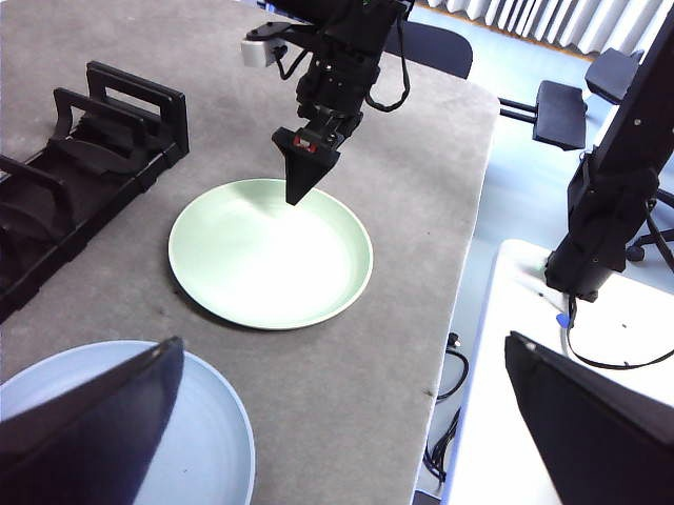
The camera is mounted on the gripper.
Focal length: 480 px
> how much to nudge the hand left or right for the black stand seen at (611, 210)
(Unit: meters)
Right: 0.25 meters.
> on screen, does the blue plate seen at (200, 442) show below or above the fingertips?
Below.
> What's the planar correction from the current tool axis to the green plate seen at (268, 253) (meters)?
Left: 0.08 meters, then down: 0.10 meters.
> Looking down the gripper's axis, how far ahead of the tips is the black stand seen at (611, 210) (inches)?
13 inches.
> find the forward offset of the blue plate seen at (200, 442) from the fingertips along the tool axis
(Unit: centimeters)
18 centimeters.
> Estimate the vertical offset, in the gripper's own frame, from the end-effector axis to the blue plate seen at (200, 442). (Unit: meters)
Down: 0.19 meters.
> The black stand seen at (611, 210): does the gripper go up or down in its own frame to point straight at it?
Down.
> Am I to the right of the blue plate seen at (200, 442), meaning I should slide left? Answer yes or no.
Yes.
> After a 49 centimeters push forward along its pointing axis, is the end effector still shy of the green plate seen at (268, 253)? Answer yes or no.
No.
